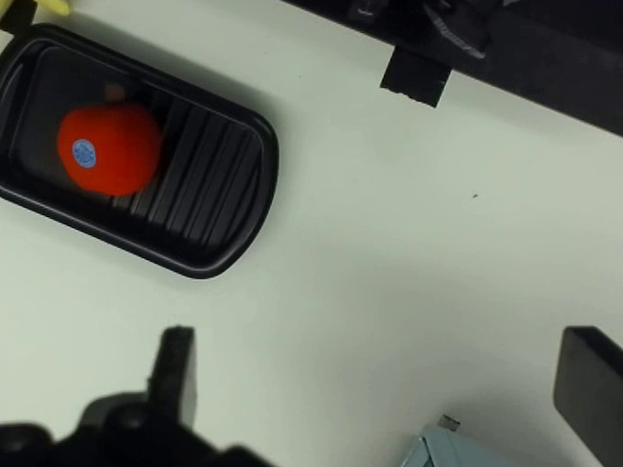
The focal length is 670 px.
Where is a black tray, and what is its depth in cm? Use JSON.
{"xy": [187, 222], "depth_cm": 59.1}
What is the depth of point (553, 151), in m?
0.558
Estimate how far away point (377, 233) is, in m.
0.587
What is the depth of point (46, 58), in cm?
56.1
